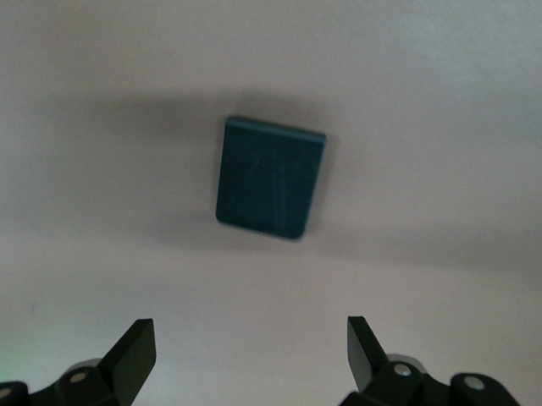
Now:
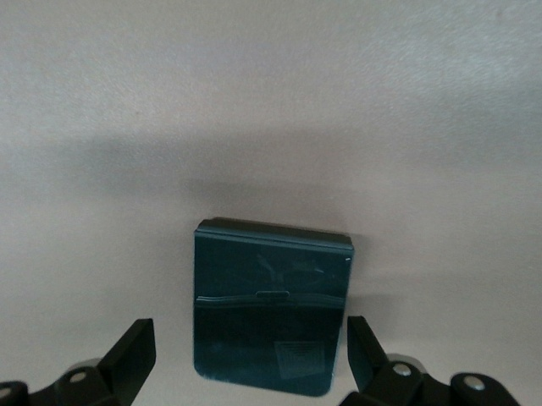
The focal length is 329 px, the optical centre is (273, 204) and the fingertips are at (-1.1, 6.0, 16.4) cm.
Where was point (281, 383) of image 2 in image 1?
[273, 227]
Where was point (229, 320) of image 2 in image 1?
[242, 183]
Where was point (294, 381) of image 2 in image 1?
[281, 226]
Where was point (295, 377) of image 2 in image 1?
[282, 223]
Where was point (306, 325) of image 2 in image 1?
[291, 187]
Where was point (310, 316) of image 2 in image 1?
[294, 182]
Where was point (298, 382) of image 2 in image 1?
[284, 228]
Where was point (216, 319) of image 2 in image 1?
[234, 182]
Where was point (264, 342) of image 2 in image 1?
[264, 198]
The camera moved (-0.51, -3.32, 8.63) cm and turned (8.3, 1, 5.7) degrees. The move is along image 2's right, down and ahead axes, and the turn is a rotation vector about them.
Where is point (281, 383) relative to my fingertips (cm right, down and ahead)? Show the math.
Same point in image 1: (273, 227)
Lens distortion: small
Corrected for the turn = (273, 227) rotated by (-8.3, -1, -5.7) degrees = (272, 276)
Disparity in y = 276 - 383 = -107 px
Pixels from centre = 276 - 204 = 72 px
Depth = (focal length * move down - pixels from centre * move ahead) / disparity = (329 * (-3.32) - 72 * 8.63) / (-107) = (-1092.28 - 621.36) / (-107) = -1713.64 / (-107) = 16.0 cm
Right of the camera = (x - centre x) * depth / focal length = (281 - 273) * 16.0 / 329 = 0.4 cm
Down from the camera = (y - centre y) * depth / focal length = (383 - 204) * 16.0 / 329 = 8.7 cm
From the fingertips = (right, down, depth) - fingertips = (0.4, 8.7, 16.0) - (-1.1, 6.0, 16.4) = (1.5, 2.7, -0.4) cm
Between the fingers? no
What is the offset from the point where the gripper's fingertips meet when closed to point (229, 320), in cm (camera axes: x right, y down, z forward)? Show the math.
Same point in image 1: (242, 183)
Lens distortion: small
Corrected for the turn = (242, 183) rotated by (-8.3, -1, -5.7) degrees = (237, 234)
Disparity in y = 234 - 320 = -86 px
Pixels from centre = 234 - 204 = 30 px
Depth = (focal length * move down - pixels from centre * move ahead) / disparity = (329 * (-3.32) - 30 * 8.63) / (-86) = (-1092.28 - 258.9) / (-86) = -1351.18 / (-86) = 15.7 cm
Right of the camera = (x - centre x) * depth / focal length = (229 - 273) * 15.7 / 329 = -2.1 cm
Down from the camera = (y - centre y) * depth / focal length = (320 - 204) * 15.7 / 329 = 5.5 cm
From the fingertips = (right, down, depth) - fingertips = (-2.1, 5.5, 15.7) - (-1.1, 6.0, 16.4) = (-1.0, -0.5, -0.7) cm
Between the fingers? yes
